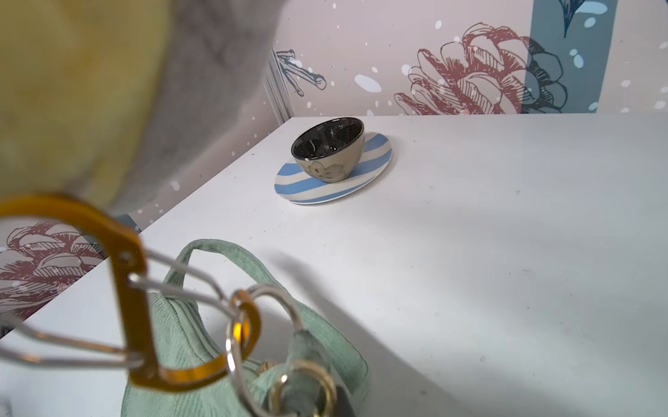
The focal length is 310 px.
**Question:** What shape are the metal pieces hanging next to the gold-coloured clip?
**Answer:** Round rings

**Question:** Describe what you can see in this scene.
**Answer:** A bowl sits on a striped plate on a white surface, in front of a pink wall decorated with large flower drawings. Closer to the camera are a light green corduroy bag with a strap, a gold-coloured carabiner and some metal rings. A blurry yellow and grey object fills the upper left corner.

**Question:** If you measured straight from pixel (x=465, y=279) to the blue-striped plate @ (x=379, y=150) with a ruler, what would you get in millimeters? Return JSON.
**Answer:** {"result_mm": 267}

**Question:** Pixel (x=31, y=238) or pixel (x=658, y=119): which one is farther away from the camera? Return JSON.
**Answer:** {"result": "pixel (x=31, y=238)"}

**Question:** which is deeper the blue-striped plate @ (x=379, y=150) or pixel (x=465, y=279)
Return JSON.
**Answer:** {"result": "blue-striped plate @ (x=379, y=150)"}

